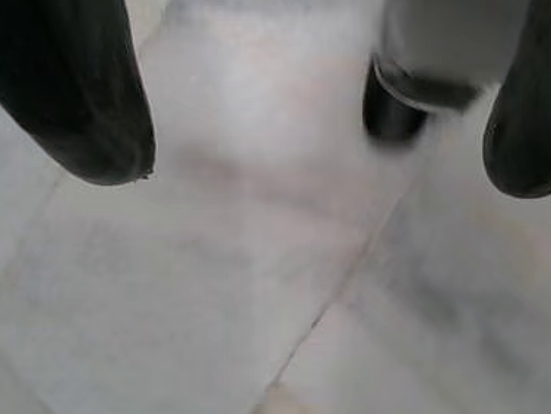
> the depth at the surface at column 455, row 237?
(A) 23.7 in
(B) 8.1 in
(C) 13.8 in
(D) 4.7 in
(A) 23.7 in
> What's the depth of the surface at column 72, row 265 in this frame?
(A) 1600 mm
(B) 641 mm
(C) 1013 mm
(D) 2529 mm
(B) 641 mm
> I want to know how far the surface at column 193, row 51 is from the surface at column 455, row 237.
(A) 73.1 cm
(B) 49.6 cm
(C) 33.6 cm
(C) 33.6 cm
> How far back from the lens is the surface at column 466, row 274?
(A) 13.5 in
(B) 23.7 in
(B) 23.7 in
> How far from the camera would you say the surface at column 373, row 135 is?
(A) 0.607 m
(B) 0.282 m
(A) 0.607 m
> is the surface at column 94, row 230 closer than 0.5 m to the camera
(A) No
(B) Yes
(A) No
